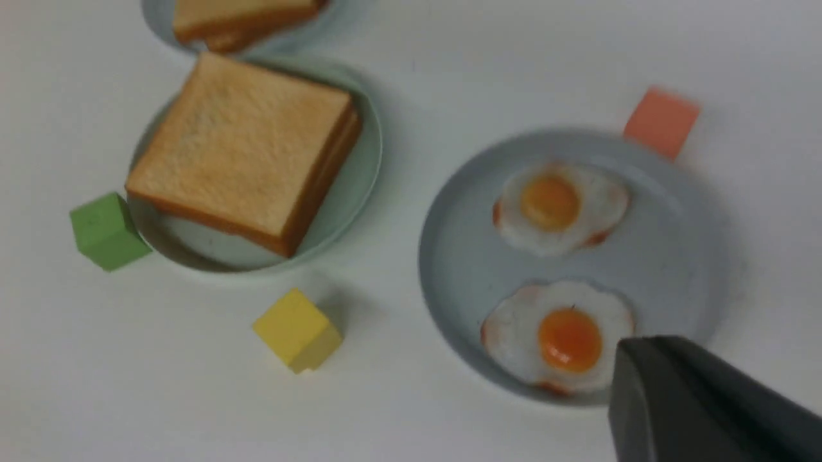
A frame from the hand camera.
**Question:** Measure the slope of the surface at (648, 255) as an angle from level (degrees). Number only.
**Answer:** 0

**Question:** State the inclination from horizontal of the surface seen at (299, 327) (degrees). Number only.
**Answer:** 0

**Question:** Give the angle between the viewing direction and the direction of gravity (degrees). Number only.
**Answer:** 28

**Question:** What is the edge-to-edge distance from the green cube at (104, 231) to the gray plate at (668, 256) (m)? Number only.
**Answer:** 0.192

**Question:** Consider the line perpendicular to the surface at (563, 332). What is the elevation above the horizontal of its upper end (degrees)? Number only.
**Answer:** 87

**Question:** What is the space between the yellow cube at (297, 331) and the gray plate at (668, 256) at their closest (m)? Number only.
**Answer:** 0.057

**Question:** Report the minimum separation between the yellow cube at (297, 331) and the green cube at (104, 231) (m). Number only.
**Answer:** 0.118

